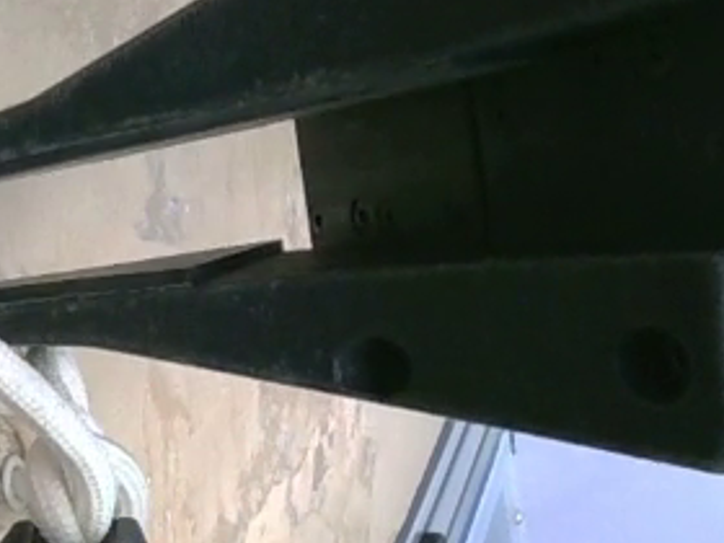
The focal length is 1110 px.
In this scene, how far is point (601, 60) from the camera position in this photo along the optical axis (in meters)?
0.13

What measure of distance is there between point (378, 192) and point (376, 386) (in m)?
0.03

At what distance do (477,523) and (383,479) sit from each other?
16.4cm

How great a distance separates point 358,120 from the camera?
0.15 m

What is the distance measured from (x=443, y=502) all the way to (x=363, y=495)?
0.14 m

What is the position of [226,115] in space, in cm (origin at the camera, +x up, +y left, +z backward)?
(1.9, 1.7, -13.4)

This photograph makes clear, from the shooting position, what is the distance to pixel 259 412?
435mm

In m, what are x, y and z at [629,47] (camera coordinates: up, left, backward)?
(0.023, -0.027, -0.125)

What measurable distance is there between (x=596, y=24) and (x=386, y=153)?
0.146ft

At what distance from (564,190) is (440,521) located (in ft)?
1.81

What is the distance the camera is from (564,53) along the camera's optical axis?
0.13m

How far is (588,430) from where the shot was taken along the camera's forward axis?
120 millimetres

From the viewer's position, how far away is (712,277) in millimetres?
109

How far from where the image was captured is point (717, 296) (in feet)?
0.36

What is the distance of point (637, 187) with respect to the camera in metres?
0.13

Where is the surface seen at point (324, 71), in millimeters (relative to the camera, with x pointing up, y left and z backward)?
(22, 5, -128)

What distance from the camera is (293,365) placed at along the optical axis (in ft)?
0.45
